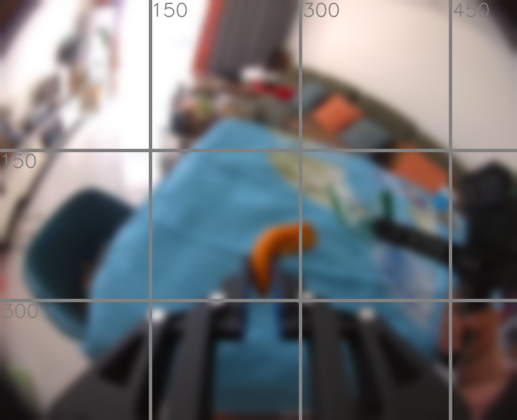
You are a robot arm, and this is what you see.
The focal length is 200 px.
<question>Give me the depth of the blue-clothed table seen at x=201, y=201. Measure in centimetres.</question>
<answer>20.7 cm</answer>
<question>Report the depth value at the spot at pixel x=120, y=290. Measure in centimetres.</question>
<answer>11.4 cm</answer>
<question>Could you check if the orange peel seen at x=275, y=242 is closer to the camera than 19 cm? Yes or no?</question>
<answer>Yes</answer>
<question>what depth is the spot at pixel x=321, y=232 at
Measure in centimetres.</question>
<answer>22.2 cm</answer>
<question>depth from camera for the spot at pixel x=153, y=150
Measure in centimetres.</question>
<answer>154.7 cm</answer>
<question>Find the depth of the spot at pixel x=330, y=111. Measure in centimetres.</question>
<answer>172.3 cm</answer>
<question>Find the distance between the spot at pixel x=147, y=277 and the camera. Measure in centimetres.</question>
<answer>13.1 cm</answer>
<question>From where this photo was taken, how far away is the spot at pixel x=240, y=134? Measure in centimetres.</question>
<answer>35.5 cm</answer>
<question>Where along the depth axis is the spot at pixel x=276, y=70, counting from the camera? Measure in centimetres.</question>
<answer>283.0 cm</answer>
